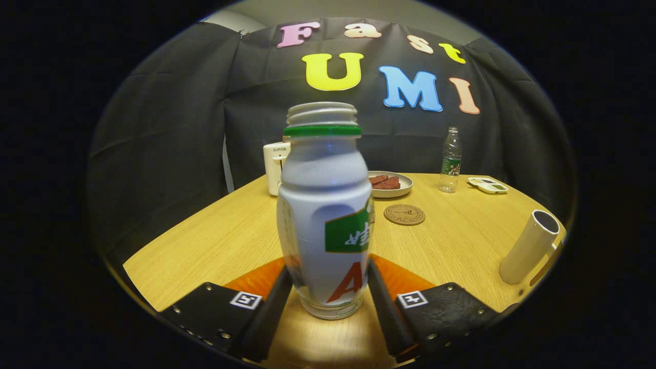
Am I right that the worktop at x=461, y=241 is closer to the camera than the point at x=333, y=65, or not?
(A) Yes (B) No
A
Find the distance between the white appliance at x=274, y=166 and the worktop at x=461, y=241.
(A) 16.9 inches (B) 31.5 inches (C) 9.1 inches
A
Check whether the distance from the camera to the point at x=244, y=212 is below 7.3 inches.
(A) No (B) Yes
A
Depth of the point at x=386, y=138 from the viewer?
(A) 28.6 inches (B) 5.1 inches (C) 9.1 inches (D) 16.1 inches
A
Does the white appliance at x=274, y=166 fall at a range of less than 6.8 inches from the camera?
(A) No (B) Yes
A
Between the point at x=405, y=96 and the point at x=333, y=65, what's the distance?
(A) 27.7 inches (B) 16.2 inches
B
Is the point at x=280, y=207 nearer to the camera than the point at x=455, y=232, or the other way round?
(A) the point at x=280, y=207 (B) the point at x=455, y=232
A
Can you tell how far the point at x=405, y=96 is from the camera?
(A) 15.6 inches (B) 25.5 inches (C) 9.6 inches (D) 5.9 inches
B
